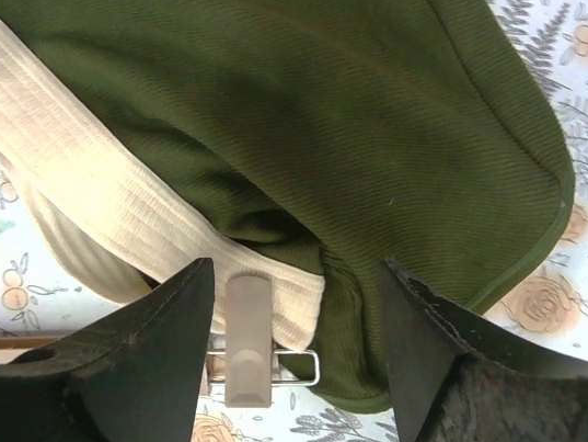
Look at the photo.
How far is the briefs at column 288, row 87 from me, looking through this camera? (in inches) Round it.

The depth is 8 in.

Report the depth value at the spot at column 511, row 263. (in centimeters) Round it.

Approximately 20 cm.

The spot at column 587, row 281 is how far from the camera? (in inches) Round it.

9 in, roughly.

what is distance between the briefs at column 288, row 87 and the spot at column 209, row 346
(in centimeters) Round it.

Roughly 12 cm.

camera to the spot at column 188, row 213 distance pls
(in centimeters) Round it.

It's 20 cm away.

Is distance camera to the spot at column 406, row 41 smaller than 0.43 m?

yes

